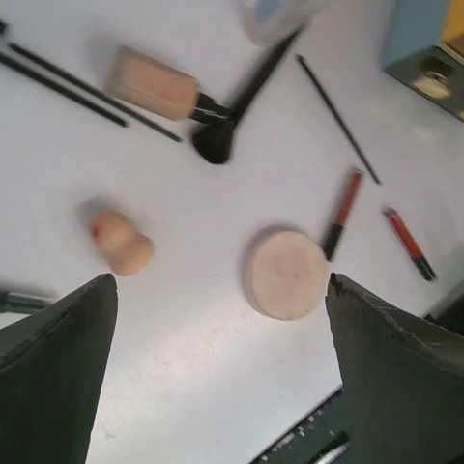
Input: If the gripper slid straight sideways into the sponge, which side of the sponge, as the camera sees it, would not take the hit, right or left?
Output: left
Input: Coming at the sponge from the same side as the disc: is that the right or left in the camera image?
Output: right
